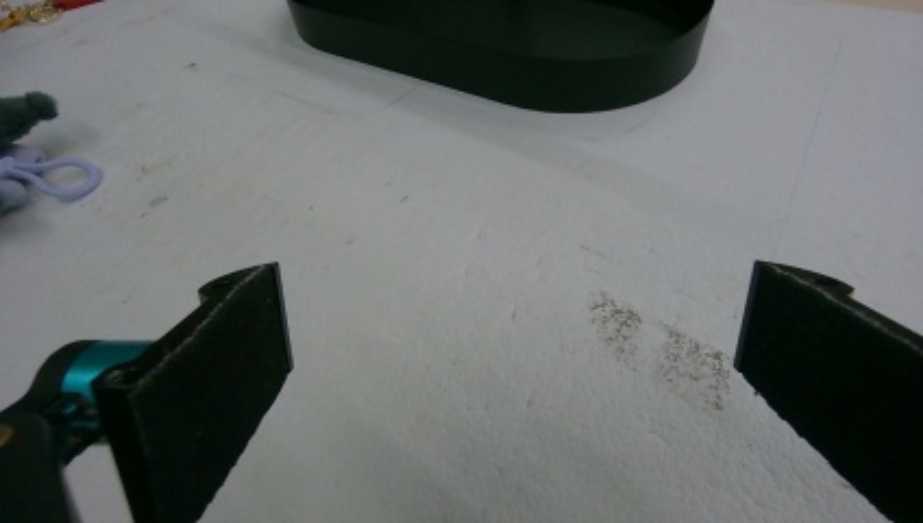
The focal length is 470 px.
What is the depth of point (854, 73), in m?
0.249
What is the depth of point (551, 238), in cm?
19.5
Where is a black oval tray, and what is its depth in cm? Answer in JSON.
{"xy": [517, 70], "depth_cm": 24.5}
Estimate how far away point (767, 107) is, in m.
0.237
